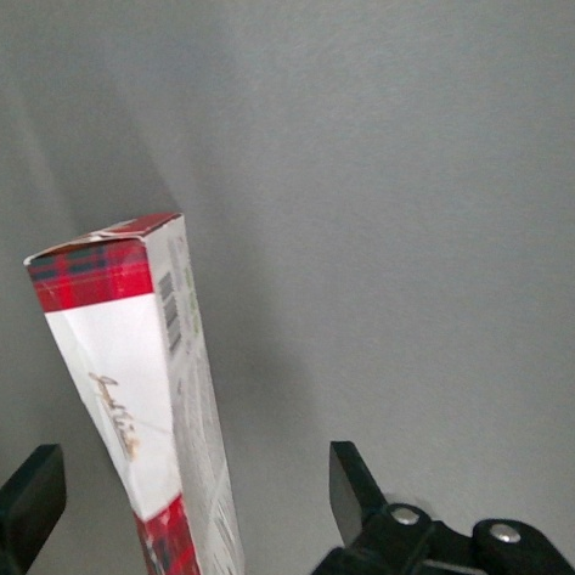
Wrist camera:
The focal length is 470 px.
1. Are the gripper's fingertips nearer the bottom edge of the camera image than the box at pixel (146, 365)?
Yes.
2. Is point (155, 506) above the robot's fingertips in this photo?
No.
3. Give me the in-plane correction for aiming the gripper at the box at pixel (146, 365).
Approximately 1.5 centimetres left and 3.1 centimetres up.
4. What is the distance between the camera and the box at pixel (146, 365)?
I'd estimate 15.6 centimetres.
